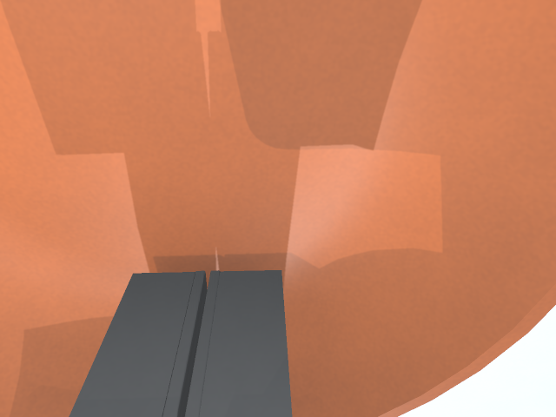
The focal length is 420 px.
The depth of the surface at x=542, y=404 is 12.8 cm.
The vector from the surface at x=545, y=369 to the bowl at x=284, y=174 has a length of 10.1 cm.
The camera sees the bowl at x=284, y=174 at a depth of 6.8 cm.
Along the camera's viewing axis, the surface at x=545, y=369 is 11.6 cm out.
